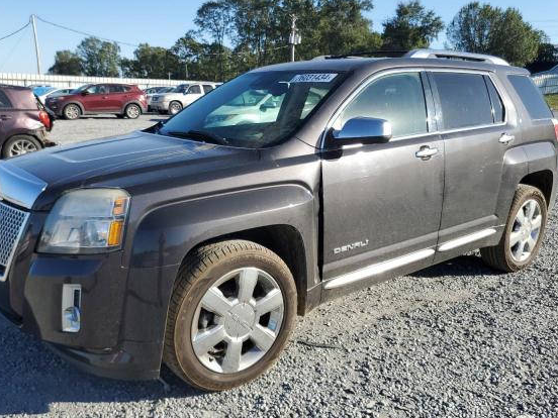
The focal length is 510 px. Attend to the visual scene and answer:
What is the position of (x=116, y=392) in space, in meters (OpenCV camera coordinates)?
(-0.88, 1.00, 2.72)

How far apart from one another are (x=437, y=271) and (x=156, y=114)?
79.1 feet

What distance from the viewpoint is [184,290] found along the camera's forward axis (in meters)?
2.48

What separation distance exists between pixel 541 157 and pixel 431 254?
1.65 m

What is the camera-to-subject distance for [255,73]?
407cm

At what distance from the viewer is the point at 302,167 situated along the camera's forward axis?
2.91 m

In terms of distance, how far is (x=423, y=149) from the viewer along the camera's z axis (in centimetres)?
350

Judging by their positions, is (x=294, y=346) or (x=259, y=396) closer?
(x=259, y=396)

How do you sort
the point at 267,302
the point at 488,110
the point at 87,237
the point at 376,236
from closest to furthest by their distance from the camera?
the point at 87,237 → the point at 267,302 → the point at 376,236 → the point at 488,110

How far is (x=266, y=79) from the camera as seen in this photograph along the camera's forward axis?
3.84m

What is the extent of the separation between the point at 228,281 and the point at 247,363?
478 mm

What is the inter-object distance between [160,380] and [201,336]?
0.41 m

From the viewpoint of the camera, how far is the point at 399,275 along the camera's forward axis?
3564 millimetres

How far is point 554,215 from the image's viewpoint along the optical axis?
21.8 ft

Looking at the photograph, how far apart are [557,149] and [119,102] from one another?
20970mm

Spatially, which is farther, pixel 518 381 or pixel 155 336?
pixel 518 381

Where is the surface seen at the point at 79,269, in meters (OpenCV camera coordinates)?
(-0.92, 0.28, 2.32)

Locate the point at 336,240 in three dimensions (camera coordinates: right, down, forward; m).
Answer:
(0.34, 0.19, 3.07)

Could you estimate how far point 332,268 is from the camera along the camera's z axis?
122 inches

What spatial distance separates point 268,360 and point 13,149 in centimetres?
856

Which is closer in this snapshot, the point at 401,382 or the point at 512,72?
the point at 401,382

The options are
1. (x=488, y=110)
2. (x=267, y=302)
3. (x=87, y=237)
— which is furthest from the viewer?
(x=488, y=110)

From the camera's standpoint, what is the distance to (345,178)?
307 centimetres
